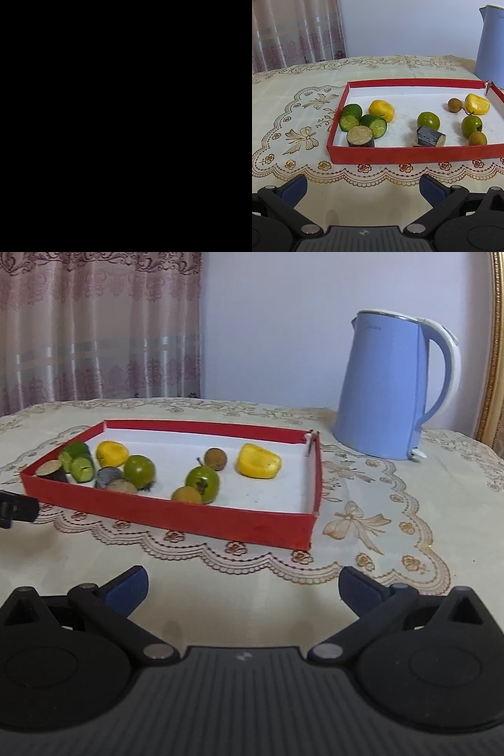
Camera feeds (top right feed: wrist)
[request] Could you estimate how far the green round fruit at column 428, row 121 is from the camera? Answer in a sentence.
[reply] The range from the camera to the green round fruit at column 428, row 121 is 0.245 m.
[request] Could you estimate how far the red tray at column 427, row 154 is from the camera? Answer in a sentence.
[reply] The range from the camera to the red tray at column 427, row 154 is 0.209 m.
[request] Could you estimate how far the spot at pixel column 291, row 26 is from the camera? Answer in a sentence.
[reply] The range from the camera to the spot at pixel column 291, row 26 is 0.832 m.
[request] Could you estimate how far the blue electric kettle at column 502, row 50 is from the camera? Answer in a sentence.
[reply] The range from the camera to the blue electric kettle at column 502, row 50 is 0.363 m.
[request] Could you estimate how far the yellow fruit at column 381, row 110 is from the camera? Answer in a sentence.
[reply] The range from the camera to the yellow fruit at column 381, row 110 is 0.280 m.
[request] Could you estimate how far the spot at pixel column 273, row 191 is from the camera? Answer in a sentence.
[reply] The range from the camera to the spot at pixel column 273, row 191 is 0.086 m.
